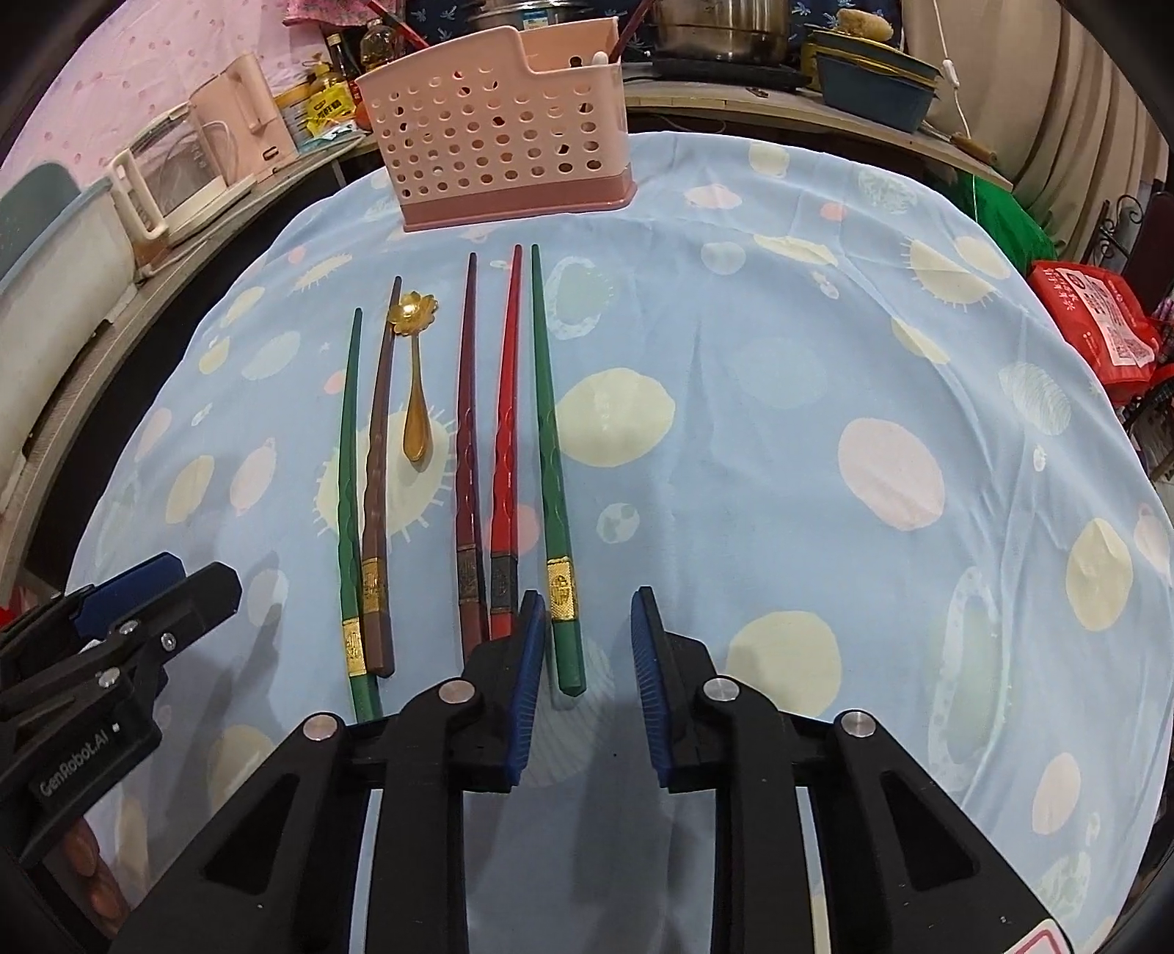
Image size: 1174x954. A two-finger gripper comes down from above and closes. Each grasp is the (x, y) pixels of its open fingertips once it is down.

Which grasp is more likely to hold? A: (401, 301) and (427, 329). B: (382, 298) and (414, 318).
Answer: A

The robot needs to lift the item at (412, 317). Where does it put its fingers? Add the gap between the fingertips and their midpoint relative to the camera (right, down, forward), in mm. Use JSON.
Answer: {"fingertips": [[390, 302], [424, 339]], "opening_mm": 59, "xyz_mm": [-100, -94, 219]}

